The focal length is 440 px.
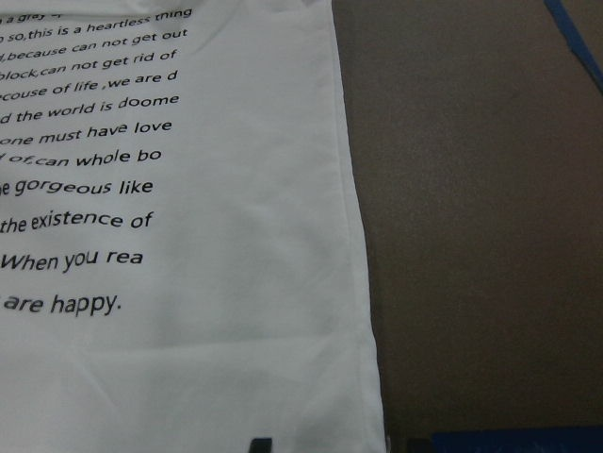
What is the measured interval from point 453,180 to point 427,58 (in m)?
0.09

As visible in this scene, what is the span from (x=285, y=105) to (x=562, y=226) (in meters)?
0.16

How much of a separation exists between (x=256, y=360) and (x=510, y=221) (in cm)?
13.0

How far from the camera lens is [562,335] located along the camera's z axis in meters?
0.17

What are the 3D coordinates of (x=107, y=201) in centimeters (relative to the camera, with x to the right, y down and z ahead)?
(-10.3, -1.2, 23.1)

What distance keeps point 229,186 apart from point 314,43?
119 mm

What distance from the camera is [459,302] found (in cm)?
18.4

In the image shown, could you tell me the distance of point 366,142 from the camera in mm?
237

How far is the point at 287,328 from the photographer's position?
0.18m

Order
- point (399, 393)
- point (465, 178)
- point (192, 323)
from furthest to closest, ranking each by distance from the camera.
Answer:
point (465, 178)
point (192, 323)
point (399, 393)

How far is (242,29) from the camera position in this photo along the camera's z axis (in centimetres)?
30.0

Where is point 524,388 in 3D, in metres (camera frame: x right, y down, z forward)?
(0.084, 0.062, 0.164)

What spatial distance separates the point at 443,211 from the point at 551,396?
3.47 inches

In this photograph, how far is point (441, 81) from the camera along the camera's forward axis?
10.04 inches

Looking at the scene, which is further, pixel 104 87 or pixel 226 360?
pixel 104 87

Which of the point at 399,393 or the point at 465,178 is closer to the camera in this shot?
the point at 399,393

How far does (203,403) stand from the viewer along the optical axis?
6.70 inches

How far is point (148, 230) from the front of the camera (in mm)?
219

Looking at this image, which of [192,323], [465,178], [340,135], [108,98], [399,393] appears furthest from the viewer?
[108,98]

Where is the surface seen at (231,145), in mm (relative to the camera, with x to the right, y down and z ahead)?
(-40, -44, 244)

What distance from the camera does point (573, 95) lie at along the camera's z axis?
0.24 meters

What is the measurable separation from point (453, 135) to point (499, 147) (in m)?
0.02
